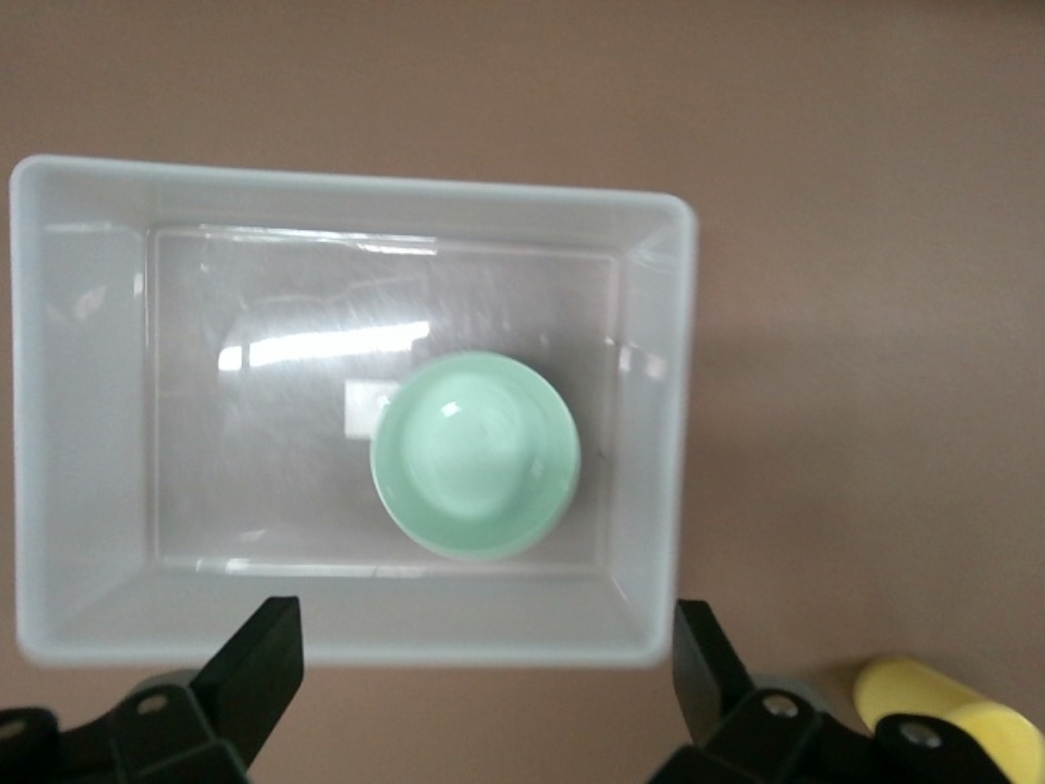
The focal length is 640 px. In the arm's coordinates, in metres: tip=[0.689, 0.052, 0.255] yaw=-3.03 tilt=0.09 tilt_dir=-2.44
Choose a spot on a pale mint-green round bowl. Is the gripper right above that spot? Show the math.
Pale mint-green round bowl: at (477, 445)
Going straight down, the gripper lands at: (483, 480)
Gap right in the image: about -0.003 m
Gap up in the image: about 0.024 m
Image right, in the arm's axes = (cos(yaw), sin(yaw)) = (cos(-3.03), sin(-3.03)) = (-0.994, -0.111)
Image up, in the arm's axes = (-sin(yaw), cos(yaw)) = (0.111, -0.994)
Move = gap right * image right + gap up * image up = -0.003 * (-0.994, -0.111) + 0.024 * (0.111, -0.994) = (0.006, -0.024) m
Goal = tip + move = (0.689, 0.052) + (0.006, -0.024) = (0.695, 0.028) m
Distance to move = sqrt(0.006^2 + (-0.024)^2) = 0.025 m
Lined up (within 0.02 m)? 0.025 >= 0.02, so no
